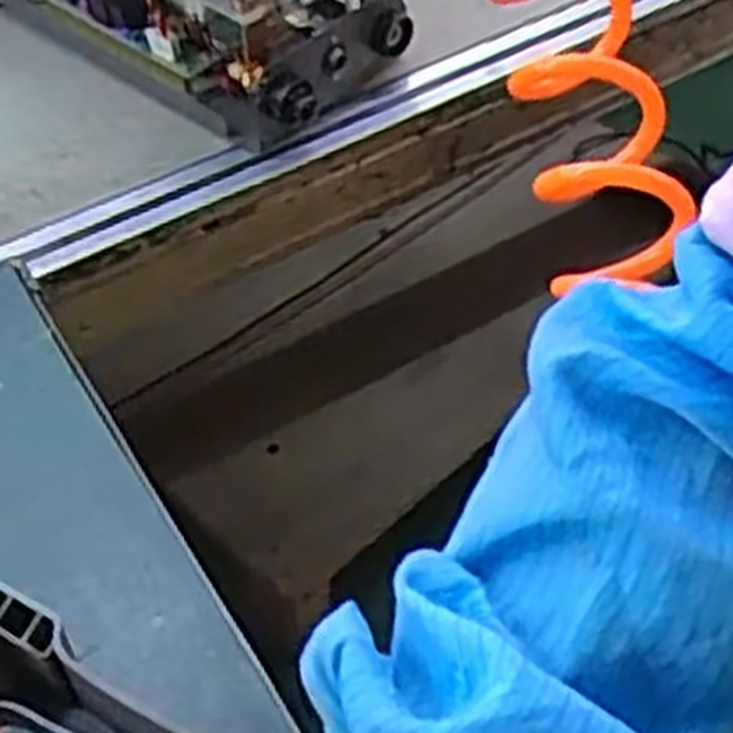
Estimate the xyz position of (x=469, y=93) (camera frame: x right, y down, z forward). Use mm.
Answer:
(71, -187, 812)

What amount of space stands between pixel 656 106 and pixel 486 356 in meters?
0.94

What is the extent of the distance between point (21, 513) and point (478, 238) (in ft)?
3.40

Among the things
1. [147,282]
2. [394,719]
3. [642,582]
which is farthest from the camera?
[147,282]

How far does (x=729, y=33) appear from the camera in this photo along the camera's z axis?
0.94 m

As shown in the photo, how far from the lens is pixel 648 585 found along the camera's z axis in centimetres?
29.0

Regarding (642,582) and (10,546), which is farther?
(10,546)

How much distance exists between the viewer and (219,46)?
30.77 inches

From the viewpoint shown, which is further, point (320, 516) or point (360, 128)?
point (320, 516)

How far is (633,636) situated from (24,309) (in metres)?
0.44

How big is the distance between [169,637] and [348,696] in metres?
0.27

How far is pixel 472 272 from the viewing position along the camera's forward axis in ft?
5.02

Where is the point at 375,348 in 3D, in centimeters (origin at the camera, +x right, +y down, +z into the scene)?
(1.1, -2.4, 151.1)

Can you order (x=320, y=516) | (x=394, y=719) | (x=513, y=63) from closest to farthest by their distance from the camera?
(x=394, y=719), (x=513, y=63), (x=320, y=516)

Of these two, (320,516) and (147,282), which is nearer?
(147,282)

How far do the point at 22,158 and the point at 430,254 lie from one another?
0.78 m

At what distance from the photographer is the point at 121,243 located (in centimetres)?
71.3

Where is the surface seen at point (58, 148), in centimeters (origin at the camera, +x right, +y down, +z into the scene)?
(-20.0, -14.2, 77.1)

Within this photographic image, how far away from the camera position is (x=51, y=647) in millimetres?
444

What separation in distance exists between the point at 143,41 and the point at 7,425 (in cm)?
31.6

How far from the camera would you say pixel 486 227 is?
1538mm

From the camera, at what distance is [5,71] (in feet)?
2.65

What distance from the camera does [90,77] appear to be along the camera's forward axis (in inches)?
31.65
